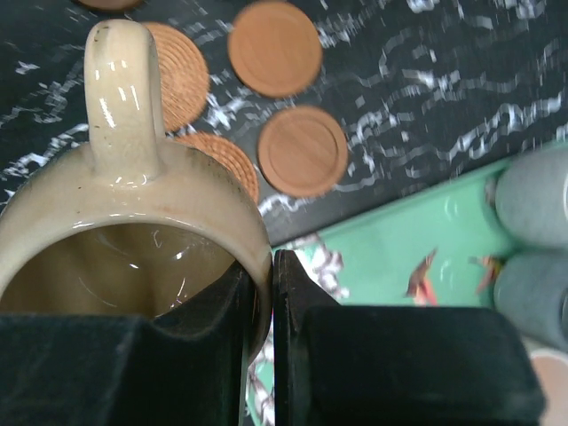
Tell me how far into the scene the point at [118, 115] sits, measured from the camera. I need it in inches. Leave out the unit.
3.6
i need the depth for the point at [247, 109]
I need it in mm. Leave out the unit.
338
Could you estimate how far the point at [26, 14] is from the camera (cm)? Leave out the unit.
30.5
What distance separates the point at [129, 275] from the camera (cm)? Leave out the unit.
16.3
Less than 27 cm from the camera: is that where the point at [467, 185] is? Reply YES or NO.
NO.
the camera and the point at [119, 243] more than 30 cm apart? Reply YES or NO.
NO.
